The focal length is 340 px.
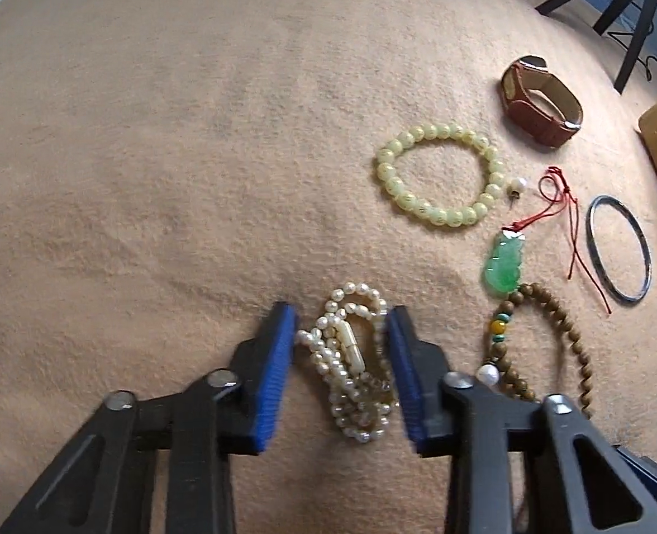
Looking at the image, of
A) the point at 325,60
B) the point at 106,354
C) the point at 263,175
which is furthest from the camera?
the point at 325,60

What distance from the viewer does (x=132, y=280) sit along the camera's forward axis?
11.3 cm

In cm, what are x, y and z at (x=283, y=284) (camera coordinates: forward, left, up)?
(12.2, 1.6, -0.6)

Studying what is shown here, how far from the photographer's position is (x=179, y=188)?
0.12 metres

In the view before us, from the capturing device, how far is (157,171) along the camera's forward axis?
0.409 feet

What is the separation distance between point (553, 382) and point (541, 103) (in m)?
0.17

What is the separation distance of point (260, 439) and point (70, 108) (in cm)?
17.4

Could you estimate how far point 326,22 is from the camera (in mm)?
164

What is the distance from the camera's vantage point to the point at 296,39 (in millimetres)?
156

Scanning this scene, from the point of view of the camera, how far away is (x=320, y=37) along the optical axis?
15.9 centimetres

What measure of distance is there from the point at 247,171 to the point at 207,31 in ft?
0.33

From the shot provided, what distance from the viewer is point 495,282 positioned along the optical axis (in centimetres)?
13.2

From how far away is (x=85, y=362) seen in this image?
10.2 centimetres

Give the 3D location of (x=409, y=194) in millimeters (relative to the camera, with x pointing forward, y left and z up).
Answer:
(135, -33, 29)

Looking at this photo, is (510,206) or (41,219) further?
(510,206)

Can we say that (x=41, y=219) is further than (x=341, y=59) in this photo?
No

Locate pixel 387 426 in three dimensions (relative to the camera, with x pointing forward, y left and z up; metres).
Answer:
(0.113, -0.020, -0.058)

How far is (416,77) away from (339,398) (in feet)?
0.53

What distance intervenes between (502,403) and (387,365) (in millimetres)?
51

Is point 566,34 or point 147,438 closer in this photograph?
point 147,438

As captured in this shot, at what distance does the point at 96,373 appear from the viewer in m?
0.10

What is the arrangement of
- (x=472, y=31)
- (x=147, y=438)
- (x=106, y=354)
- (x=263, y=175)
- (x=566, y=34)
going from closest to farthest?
1. (x=147, y=438)
2. (x=106, y=354)
3. (x=263, y=175)
4. (x=472, y=31)
5. (x=566, y=34)

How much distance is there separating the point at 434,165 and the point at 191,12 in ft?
0.55
